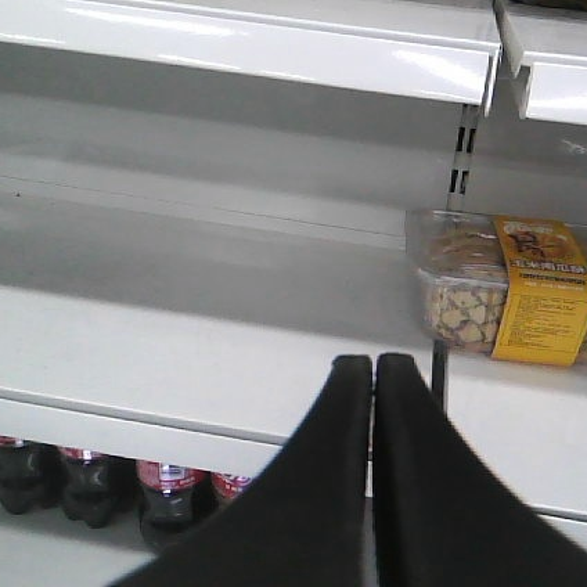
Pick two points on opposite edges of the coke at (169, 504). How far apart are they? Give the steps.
Actual size ≈ 7.4 cm
Opposite edges: (142, 506), (215, 502)
Size in the image = √((215 − 142)² + (506 − 502)²) = 73 px
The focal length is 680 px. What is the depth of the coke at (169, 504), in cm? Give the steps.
Depth = focal length × actual size ÷ size in the image = 680 × 7.4 ÷ 73 = 68.9 cm
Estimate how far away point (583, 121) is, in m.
0.343
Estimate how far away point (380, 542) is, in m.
0.101
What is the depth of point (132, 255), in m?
0.741
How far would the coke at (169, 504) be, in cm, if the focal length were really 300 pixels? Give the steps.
Depth = focal length × actual size ÷ size in the image = 300 × 7.4 ÷ 73 = 30.4 cm
